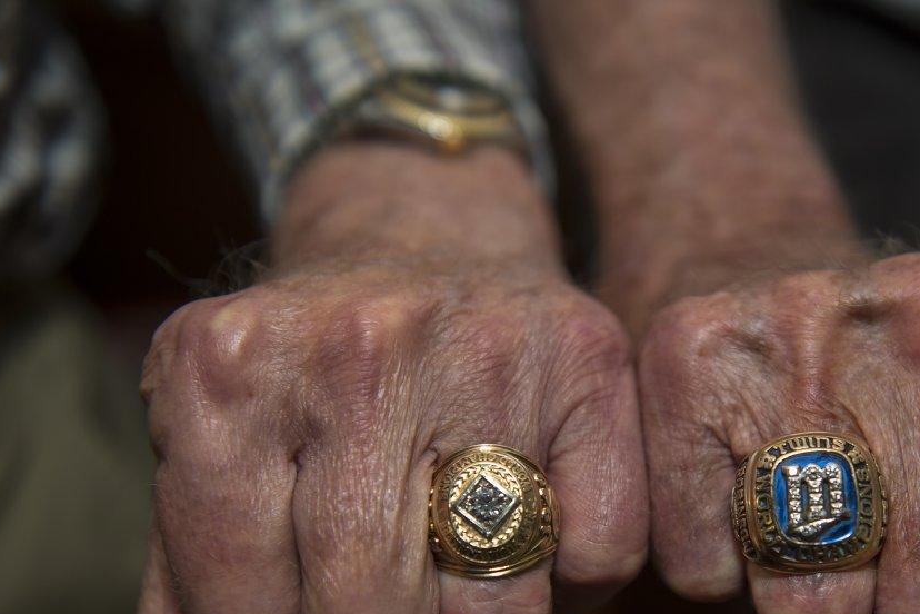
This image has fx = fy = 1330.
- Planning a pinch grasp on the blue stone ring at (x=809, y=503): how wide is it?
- 2.6cm
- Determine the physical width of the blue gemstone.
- I'd estimate 1.4cm.
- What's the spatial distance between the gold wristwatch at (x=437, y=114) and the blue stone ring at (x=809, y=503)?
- Best guess: 13.1cm.
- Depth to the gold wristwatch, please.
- I'd say 29.1cm.
